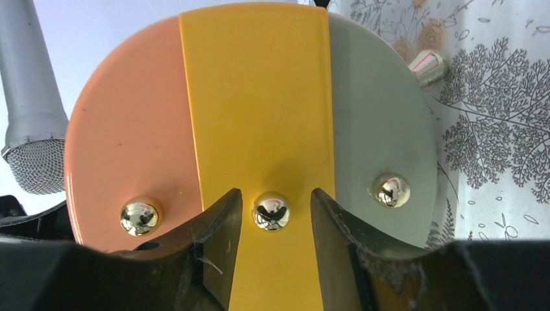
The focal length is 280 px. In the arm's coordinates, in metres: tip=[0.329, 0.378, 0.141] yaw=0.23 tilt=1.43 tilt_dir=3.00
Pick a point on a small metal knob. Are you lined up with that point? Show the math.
Small metal knob: pixel (272, 208)
Going straight down, the gripper lands at: (496, 171)
Error right in the picture ~ 0.002 m
Error up in the picture ~ -0.009 m
Picture right, in the arm's axes = (cos(yaw), sin(yaw)) = (cos(0.23), sin(0.23)) = (0.974, 0.228)
Picture up, in the arm's axes = (-sin(yaw), cos(yaw)) = (-0.228, 0.974)
Move = error right * picture right + error up * picture up = 0.002 * (0.974, 0.228) + (-0.009) * (-0.228, 0.974) = (0.004, -0.008) m
Goal = tip + move = (0.329, 0.378) + (0.004, -0.008) = (0.333, 0.370) m
Distance to move = sqrt(0.004**2 + (-0.008)**2) = 0.009 m
Lined up (within 0.02 m)? 0.009 < 0.02, so yes
